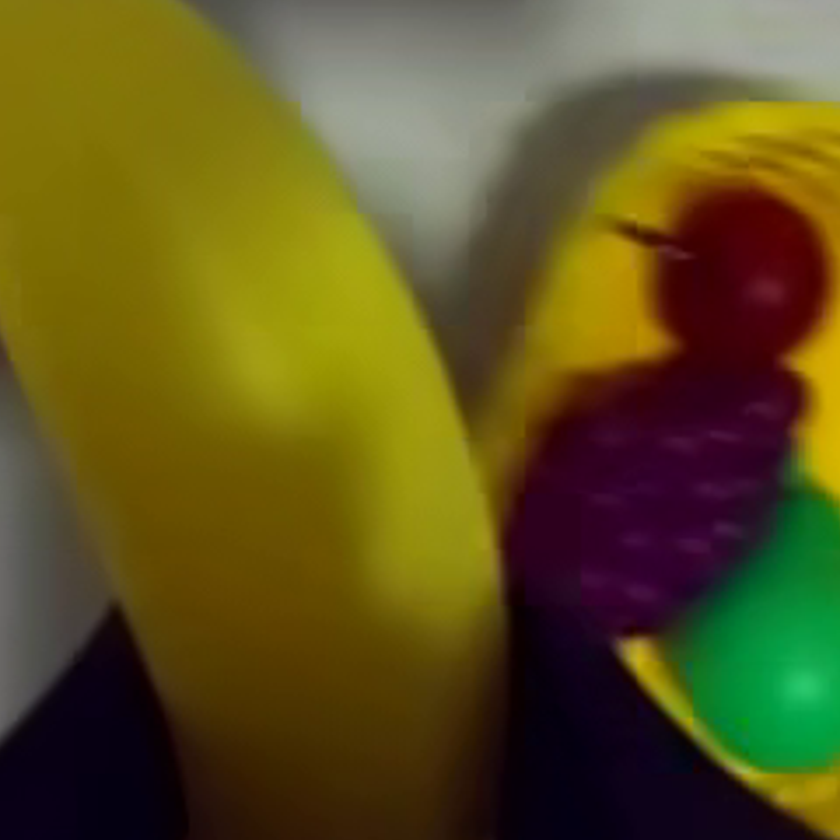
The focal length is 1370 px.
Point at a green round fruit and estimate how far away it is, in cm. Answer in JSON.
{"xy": [778, 652], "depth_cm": 33.4}
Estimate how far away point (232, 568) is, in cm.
10.2
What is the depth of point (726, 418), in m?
0.34
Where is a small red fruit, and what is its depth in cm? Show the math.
Position in the image: (743, 264)
Opposite edges: (701, 194), (779, 358)
Size in pixels = sqrt((779 - 701)^2 + (358 - 194)^2) = 182 px
True size: about 4.7 cm
Distance = focal length * true size / size in pixels = 1370 * 4.7 / 182 = 35.4 cm
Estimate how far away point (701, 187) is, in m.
0.35
